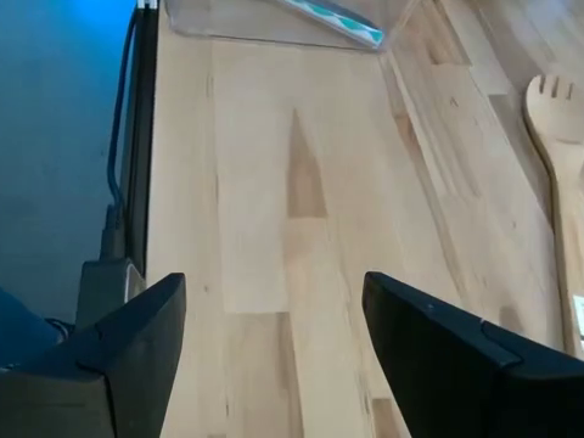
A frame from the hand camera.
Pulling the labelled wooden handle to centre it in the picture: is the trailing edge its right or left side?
right
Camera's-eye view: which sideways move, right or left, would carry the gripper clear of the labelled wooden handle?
left
